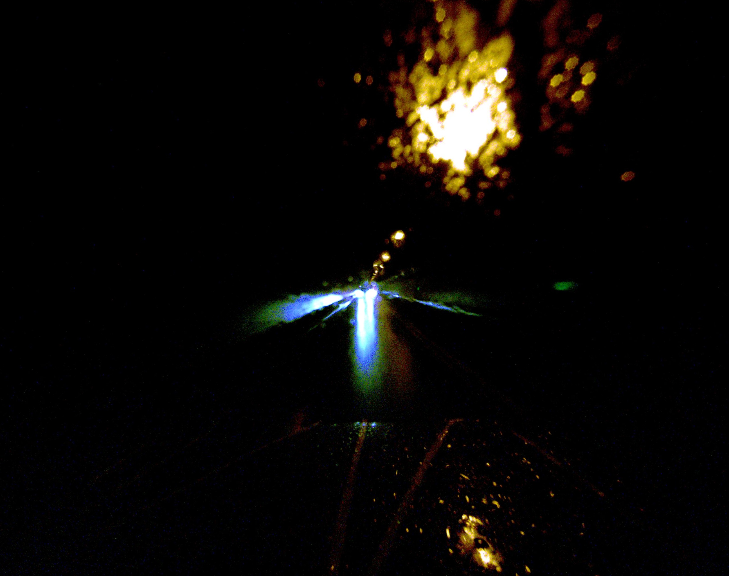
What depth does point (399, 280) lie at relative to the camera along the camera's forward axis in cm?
5507

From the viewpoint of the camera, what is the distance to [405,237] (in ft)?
54.7

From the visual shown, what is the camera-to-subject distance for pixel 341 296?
33.3m

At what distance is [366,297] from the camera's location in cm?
4001

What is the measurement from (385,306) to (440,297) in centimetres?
533

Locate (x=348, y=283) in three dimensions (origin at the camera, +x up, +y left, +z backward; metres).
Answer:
(1.32, 3.28, -49.11)

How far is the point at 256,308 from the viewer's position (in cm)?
803

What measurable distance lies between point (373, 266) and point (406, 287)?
9.10 metres

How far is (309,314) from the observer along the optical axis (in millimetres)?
14681

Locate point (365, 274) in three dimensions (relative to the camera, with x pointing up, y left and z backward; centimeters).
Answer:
(435, 18, -6629)

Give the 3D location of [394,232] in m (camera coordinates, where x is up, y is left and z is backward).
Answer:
(3.45, -1.70, -15.23)

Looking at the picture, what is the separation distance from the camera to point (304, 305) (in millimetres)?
14039

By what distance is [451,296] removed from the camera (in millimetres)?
20643

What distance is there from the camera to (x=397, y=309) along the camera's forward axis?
20686 mm
